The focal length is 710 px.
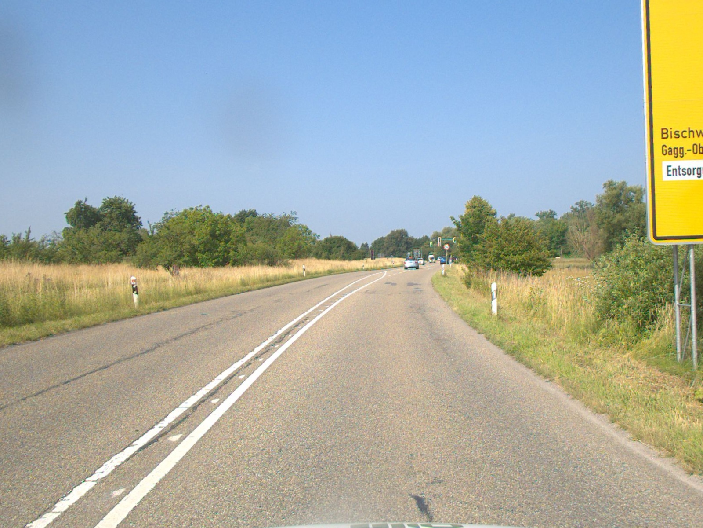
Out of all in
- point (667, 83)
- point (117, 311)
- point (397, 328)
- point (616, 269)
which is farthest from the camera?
point (117, 311)

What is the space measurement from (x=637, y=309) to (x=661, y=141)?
3.95m

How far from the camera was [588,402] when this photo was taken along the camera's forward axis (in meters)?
7.83

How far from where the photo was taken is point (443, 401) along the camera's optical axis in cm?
801

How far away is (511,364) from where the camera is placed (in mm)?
11260

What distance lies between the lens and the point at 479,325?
16721mm

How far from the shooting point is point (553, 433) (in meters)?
6.52

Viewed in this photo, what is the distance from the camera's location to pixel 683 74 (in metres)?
9.83

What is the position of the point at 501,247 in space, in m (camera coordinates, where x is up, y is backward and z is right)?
(0.78, -35.80, 7.63)

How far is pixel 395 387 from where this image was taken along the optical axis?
8.86 metres

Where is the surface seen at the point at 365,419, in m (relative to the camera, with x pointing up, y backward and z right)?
(-1.50, -7.21, 0.14)

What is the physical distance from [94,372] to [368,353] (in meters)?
4.53

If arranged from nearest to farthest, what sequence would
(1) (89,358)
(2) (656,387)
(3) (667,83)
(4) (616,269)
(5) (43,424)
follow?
(5) (43,424) < (2) (656,387) < (3) (667,83) < (1) (89,358) < (4) (616,269)

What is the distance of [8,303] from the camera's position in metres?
15.9

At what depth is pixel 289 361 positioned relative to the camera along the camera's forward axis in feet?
36.0

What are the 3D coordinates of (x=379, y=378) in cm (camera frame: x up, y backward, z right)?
(-146, -949, 38)

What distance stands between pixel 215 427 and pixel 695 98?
25.5ft

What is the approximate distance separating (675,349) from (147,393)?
790 centimetres

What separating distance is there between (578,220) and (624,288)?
386 cm

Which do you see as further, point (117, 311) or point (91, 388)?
point (117, 311)

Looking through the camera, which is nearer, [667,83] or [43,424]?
[43,424]

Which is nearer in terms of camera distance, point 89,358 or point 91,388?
point 91,388

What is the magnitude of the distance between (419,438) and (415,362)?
16.2 ft
